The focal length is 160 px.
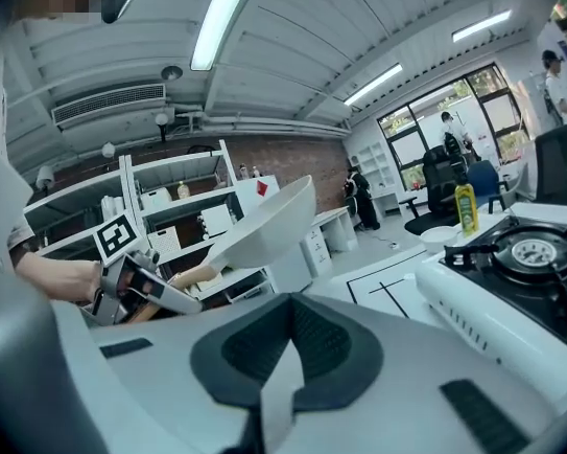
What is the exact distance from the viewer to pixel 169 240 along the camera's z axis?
47.79 inches

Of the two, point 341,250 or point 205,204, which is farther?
point 341,250

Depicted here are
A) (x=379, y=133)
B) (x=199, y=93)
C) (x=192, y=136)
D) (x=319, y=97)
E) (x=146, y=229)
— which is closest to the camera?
(x=146, y=229)

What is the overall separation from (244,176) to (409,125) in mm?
4012

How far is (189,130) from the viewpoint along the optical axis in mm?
1750

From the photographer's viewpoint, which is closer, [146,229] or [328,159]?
[146,229]

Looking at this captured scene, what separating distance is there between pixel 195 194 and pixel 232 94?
1.537 metres

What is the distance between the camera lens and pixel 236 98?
1.915m

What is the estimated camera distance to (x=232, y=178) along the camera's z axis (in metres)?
1.547

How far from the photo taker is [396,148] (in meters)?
3.174

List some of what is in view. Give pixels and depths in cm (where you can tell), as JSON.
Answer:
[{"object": "stove", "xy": [525, 254]}, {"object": "pan", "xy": [260, 227], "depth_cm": 23.2}]

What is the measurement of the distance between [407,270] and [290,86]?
287.4cm

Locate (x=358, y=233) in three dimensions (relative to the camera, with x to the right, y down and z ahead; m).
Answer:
(1.586, 0.159, 3.124)

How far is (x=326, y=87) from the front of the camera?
6.938 ft

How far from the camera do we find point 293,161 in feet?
9.482

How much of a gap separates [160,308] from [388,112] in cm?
480.5

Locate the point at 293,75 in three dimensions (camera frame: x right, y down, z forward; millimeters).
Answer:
(134, -2233, 1744)

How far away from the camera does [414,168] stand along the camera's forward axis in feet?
9.991
